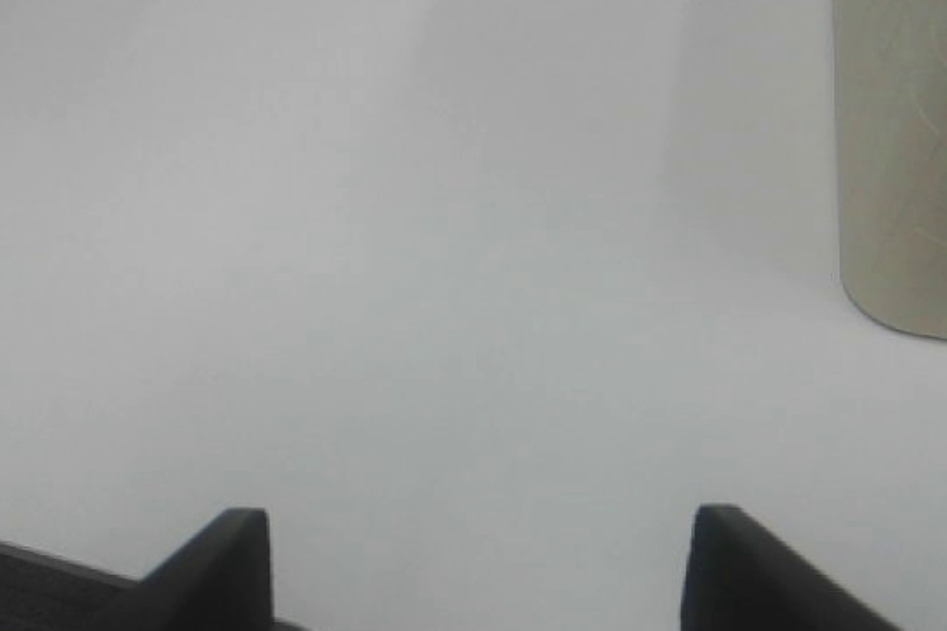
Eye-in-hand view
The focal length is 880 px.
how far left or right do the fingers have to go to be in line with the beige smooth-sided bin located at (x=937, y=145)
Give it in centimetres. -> right: 16.2
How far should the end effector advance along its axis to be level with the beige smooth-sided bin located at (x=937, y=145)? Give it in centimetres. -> 20.5
